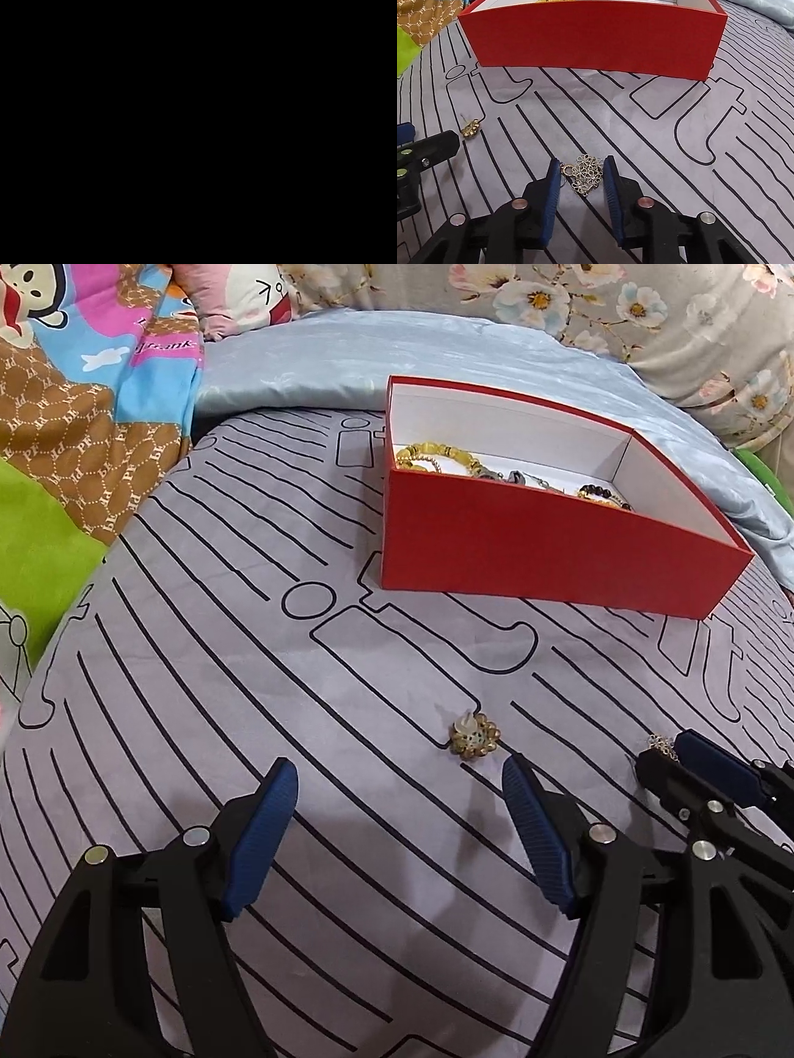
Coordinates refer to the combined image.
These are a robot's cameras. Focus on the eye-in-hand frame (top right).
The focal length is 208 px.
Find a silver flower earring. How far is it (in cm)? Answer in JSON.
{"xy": [587, 176], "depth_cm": 12.5}
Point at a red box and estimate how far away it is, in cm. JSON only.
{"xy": [591, 36], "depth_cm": 15.0}
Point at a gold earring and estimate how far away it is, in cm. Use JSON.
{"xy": [470, 128], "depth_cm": 15.2}
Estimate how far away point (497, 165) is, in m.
0.13
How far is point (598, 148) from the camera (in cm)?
13.6
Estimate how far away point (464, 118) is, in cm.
16.3
